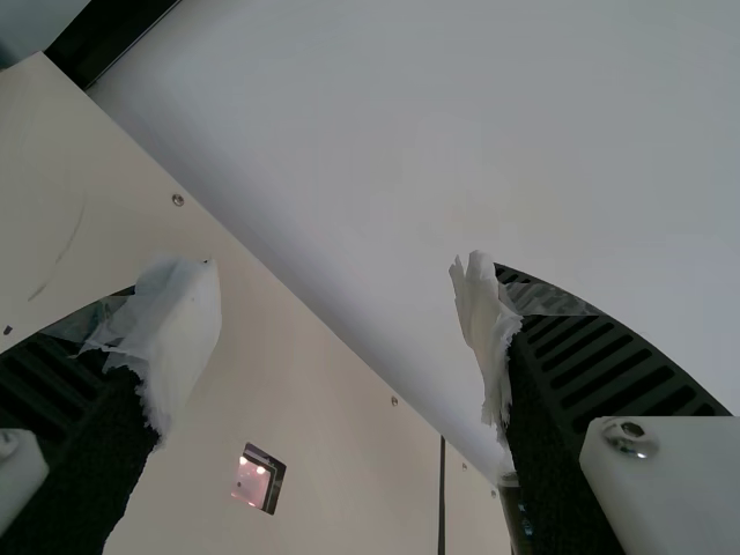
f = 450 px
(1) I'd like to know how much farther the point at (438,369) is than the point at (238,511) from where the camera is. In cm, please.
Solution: Close to 30.9 cm.
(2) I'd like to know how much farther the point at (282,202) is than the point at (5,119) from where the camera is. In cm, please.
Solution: Close to 18.6 cm.
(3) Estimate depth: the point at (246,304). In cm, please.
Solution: The point at (246,304) sits about 52.0 cm away.
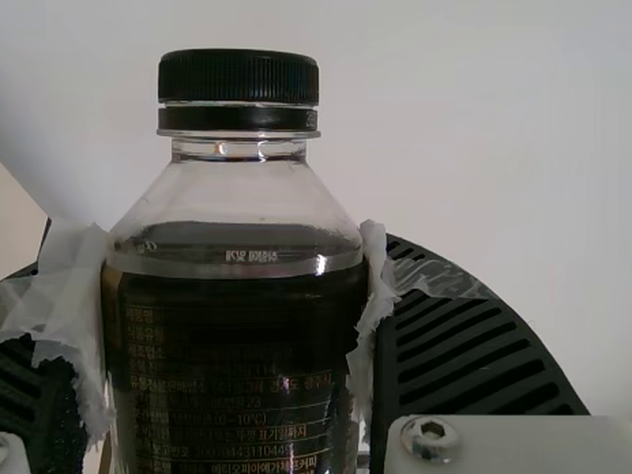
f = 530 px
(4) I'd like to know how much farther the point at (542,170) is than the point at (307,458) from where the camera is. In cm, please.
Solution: Close to 55.3 cm.
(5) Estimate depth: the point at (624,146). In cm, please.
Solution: The point at (624,146) sits about 63.1 cm away.
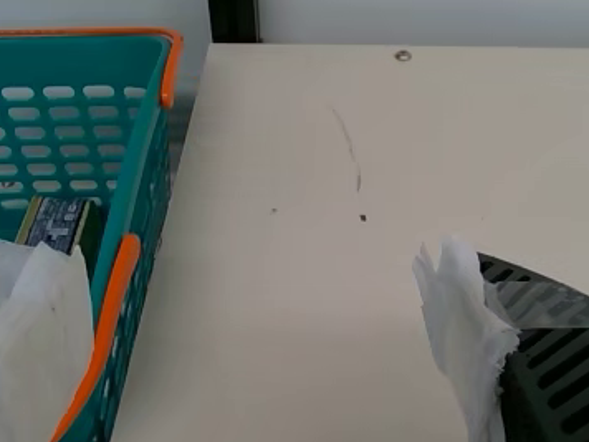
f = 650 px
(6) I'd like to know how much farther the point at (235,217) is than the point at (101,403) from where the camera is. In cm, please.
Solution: Close to 12.1 cm.
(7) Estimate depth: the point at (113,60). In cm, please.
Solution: The point at (113,60) sits about 52.3 cm away.
